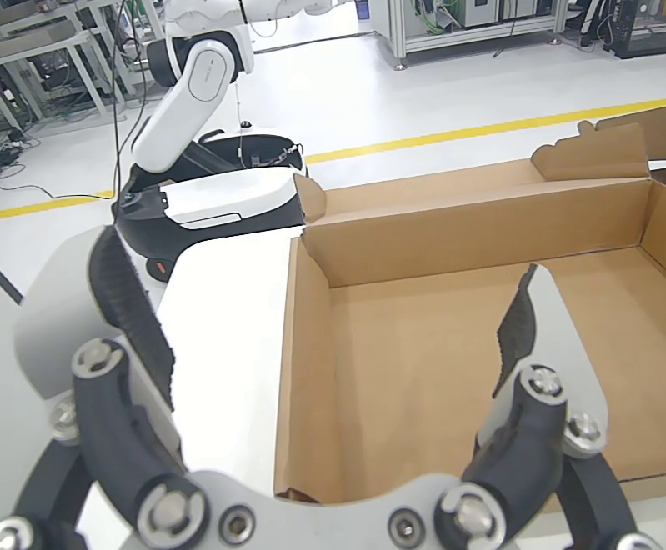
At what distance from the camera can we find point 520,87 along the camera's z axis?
2225mm

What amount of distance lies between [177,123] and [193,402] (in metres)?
1.133

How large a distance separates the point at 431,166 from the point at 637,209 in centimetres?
151.4

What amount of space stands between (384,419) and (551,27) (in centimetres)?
338.7

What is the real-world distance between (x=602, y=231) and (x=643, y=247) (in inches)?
1.61

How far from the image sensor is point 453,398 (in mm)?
291

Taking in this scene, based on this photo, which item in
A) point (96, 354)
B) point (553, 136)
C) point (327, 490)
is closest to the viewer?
point (96, 354)

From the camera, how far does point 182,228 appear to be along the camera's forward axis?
1273 millimetres

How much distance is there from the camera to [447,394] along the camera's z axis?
29.4 cm

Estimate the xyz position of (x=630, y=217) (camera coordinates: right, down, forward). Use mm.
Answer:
(265, -51, 351)

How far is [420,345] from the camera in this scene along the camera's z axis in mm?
327

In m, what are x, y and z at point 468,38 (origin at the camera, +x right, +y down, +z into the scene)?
(0.942, -1.629, 2.642)

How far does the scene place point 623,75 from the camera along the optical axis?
2.170 meters

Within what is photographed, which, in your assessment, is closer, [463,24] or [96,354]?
[96,354]

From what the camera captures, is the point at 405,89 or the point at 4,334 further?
the point at 405,89

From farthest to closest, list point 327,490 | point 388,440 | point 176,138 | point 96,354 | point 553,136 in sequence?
point 553,136, point 176,138, point 388,440, point 327,490, point 96,354

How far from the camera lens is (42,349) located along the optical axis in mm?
80

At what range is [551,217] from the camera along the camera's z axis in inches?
13.86

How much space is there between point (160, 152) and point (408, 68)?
78.75 inches

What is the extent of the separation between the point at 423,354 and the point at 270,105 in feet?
8.471

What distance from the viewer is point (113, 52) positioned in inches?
114.69

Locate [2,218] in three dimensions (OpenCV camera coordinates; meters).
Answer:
(-1.870, -0.312, 2.114)
